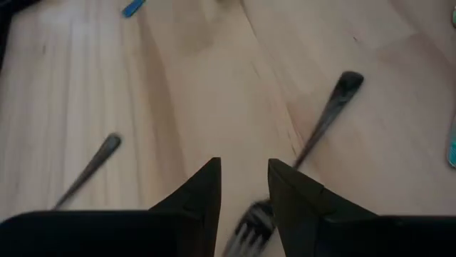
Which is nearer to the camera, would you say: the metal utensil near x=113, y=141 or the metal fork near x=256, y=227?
the metal fork
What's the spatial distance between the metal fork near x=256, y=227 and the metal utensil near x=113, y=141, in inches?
7.1 in
